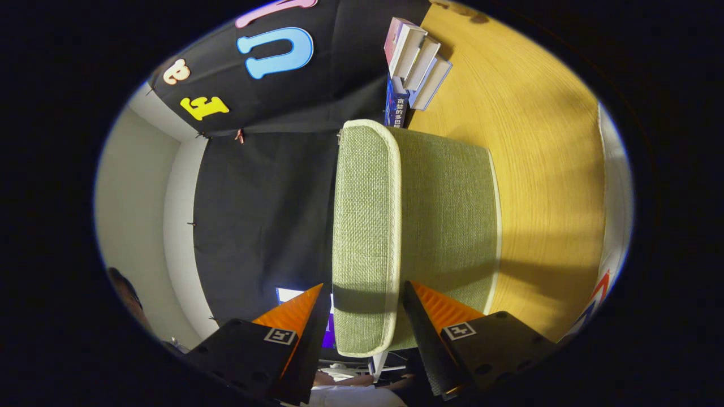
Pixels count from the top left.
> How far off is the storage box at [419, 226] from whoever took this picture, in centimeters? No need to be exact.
roughly 15 centimeters
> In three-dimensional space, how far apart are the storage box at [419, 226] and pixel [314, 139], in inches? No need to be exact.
roughly 44 inches
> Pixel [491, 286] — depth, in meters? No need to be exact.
roughly 0.16 meters
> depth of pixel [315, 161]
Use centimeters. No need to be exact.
roughly 105 centimeters
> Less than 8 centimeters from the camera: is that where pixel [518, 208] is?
no
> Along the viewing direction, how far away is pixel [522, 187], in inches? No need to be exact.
roughly 5 inches
